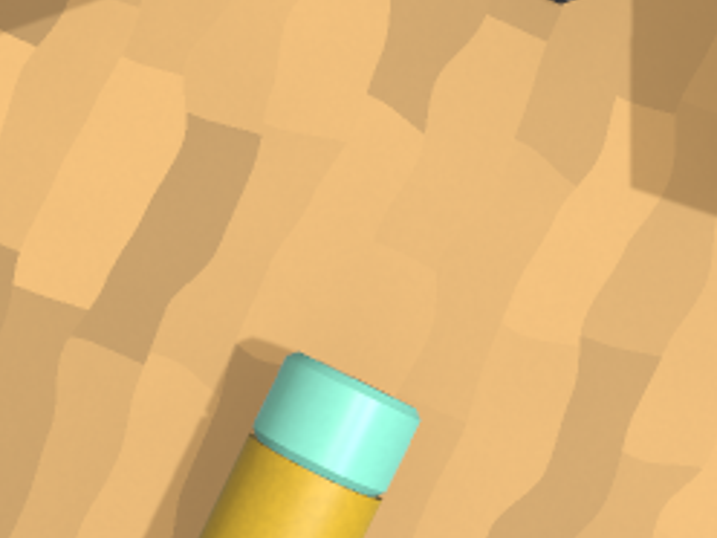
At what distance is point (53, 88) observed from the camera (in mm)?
143

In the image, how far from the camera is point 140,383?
0.145 meters

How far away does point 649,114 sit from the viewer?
15.5cm

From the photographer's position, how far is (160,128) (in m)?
0.145
